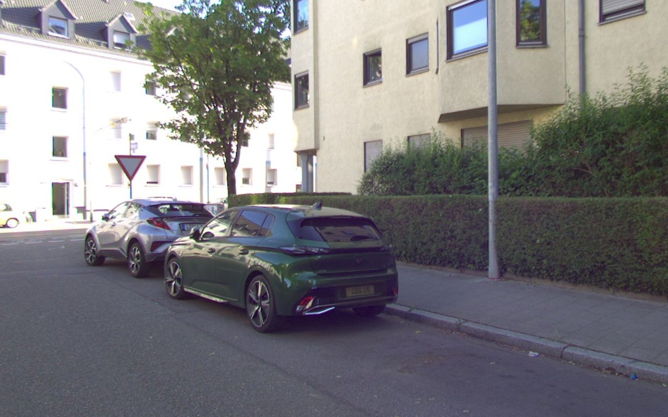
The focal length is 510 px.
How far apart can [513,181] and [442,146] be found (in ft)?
7.22

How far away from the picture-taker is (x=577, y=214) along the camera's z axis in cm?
705

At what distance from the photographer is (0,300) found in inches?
313

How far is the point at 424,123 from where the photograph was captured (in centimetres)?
1362

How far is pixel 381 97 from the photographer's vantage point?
14972 millimetres

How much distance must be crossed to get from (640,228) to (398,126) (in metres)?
8.61

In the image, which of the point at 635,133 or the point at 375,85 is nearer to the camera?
the point at 635,133

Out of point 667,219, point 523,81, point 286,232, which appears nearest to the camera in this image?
point 286,232

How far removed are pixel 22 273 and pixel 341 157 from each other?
9233 millimetres

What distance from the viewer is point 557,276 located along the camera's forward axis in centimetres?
742

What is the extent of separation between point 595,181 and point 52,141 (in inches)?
1290

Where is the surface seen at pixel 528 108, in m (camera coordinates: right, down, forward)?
(4.32, -2.15, 10.84)

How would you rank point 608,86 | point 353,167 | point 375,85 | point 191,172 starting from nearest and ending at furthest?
point 608,86 < point 375,85 < point 353,167 < point 191,172

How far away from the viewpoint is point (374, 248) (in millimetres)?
5893

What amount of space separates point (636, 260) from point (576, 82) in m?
5.01

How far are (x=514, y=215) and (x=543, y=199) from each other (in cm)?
64

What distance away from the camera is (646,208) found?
20.6 feet

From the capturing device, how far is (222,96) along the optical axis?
769 inches

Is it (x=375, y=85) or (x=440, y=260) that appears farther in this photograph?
(x=375, y=85)

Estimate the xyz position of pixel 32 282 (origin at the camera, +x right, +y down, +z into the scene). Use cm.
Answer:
(-552, 132, 975)

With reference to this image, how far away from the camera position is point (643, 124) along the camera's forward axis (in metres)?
7.25

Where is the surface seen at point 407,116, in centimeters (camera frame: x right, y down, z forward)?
(210, -253, 1409)
